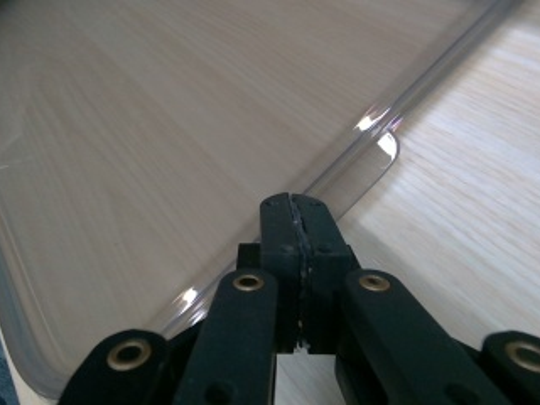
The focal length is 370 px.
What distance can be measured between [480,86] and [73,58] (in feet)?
0.64

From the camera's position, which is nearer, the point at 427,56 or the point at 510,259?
the point at 510,259

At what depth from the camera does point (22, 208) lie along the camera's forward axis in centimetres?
16.1

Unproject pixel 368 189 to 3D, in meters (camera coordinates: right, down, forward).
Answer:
(0.030, -0.004, 0.114)

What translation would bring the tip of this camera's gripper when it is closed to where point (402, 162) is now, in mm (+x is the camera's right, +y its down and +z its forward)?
(36, -19, 1)

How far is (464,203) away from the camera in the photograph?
10.3 cm

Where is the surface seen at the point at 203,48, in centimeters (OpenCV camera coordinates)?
(-3.0, -7.0, 16.5)

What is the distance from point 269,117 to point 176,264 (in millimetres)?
63

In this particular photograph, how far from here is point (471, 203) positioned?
103 millimetres

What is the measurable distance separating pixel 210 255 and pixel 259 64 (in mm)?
80

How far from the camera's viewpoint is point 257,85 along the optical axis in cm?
14.5

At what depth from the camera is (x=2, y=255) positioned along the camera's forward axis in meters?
0.15

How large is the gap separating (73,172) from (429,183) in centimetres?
14.3

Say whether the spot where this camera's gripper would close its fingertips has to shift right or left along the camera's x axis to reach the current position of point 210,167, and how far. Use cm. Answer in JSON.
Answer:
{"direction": "left", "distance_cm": 2.7}

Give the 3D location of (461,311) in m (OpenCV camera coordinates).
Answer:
(0.048, 0.027, 0.093)

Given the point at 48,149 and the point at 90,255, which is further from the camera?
the point at 48,149

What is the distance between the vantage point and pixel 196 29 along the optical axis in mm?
171

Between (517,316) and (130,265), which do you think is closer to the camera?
(517,316)

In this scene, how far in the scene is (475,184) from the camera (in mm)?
104

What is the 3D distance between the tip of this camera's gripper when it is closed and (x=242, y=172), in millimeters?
29

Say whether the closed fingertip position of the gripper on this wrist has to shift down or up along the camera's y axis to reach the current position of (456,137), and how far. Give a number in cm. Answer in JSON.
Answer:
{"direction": "up", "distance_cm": 2.6}

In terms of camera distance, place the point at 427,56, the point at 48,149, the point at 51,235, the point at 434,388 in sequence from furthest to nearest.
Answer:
the point at 48,149, the point at 51,235, the point at 427,56, the point at 434,388

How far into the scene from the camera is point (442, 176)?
10.8cm

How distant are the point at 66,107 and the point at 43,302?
0.324ft

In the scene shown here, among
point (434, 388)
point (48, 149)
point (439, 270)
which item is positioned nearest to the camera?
point (434, 388)

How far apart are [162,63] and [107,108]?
0.03 m

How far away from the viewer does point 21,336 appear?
13.3cm
